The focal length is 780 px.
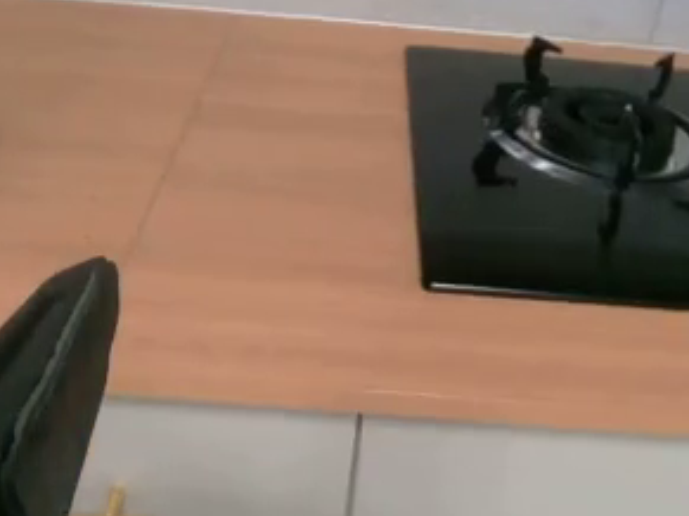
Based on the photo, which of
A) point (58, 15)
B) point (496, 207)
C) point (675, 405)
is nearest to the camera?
point (675, 405)

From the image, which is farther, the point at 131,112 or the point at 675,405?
the point at 131,112

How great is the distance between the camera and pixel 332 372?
0.44 m

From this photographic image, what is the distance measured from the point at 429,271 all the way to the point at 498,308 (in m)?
0.05

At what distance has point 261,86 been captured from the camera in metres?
0.74

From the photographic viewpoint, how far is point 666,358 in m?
0.48

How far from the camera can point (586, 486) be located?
49.6cm

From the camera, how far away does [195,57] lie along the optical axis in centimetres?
78.7

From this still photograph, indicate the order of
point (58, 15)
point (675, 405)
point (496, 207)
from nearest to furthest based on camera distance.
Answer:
1. point (675, 405)
2. point (496, 207)
3. point (58, 15)

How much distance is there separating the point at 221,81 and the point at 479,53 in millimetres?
285

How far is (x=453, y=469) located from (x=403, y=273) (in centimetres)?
13.2

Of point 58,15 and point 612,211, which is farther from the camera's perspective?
point 58,15

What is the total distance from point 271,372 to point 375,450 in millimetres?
95

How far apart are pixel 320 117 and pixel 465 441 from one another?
13.59 inches

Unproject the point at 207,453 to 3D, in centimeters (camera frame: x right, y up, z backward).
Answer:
(-8.6, -12.3, -48.2)

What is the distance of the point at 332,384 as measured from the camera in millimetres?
431

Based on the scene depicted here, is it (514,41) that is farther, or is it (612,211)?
(514,41)

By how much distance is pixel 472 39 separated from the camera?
0.91 meters

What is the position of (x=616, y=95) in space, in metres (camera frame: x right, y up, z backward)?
(0.257, 0.153, -0.742)

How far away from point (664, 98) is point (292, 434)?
0.53m

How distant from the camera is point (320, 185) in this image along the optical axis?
1.977 ft

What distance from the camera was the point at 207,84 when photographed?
739mm

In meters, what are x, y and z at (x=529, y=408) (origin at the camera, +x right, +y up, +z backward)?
(0.105, -0.086, -0.438)
